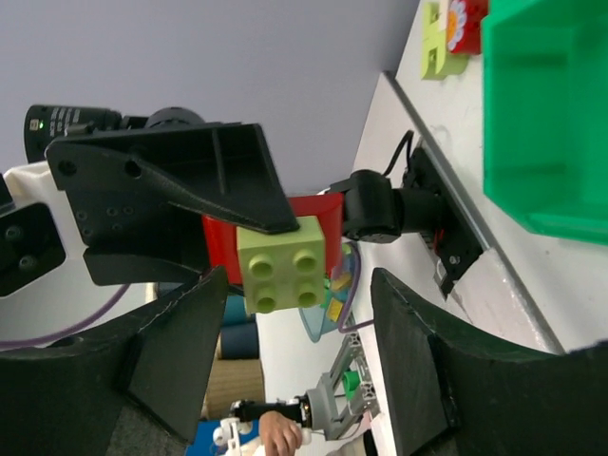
Q1. Placing a thin print of this photo face down on a lightbox and looking down through the paper, which side would the red lego @ (459, 33) appear on: left or right?
A1. Left.

Q2. Imagine walking toward the camera from a point far beyond both objects along its line of sight. Which would you reach second, the red lego @ (459, 33) or the yellow-green lego @ (281, 265)?
A2. The yellow-green lego.

Q3. In an image editor, if I drag the gripper horizontally until it overlaps the red lego @ (459, 33), which direction, right or left, do I drag?
A3. Right.

Q4. If the goal is to get the bright green plastic compartment tray @ (545, 47) farther from the photo's vertical midline, should I tap its left or right side?
A4. Left.

